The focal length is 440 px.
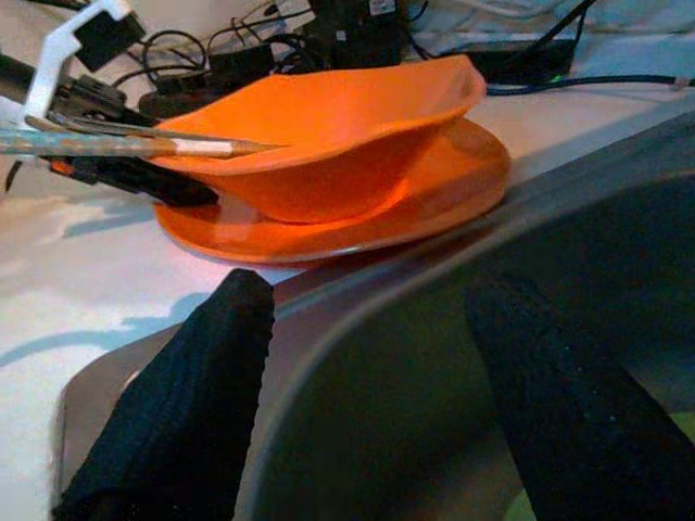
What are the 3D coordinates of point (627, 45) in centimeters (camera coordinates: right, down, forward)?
(24.2, -18.2, 38.2)

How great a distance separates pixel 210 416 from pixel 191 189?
226 mm

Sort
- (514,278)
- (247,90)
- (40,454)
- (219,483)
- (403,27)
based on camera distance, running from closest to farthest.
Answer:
(219,483) → (514,278) → (40,454) → (247,90) → (403,27)

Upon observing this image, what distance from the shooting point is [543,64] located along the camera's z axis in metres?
0.42

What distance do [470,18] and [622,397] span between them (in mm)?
558

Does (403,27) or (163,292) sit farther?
(403,27)

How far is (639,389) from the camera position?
0.07 metres

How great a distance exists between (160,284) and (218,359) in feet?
0.58

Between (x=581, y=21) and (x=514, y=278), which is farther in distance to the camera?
(x=581, y=21)

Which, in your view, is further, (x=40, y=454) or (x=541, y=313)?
(x=40, y=454)

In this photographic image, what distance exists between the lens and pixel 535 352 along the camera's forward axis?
0.07 meters

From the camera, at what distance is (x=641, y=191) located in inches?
9.60

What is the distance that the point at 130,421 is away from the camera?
61 millimetres

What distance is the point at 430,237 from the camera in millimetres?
224

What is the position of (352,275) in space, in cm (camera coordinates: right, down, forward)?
(0.1, 1.1, 20.7)

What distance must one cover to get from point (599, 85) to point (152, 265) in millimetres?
396

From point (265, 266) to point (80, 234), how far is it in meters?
0.17

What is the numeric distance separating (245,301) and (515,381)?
0.05m

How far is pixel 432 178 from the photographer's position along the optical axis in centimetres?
25.7

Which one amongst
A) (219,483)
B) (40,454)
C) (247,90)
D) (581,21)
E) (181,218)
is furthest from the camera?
(581,21)

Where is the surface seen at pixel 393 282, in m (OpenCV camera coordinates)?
(0.020, 0.014, 0.202)

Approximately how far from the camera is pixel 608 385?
0.06 meters

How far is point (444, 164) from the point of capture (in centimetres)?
26.5
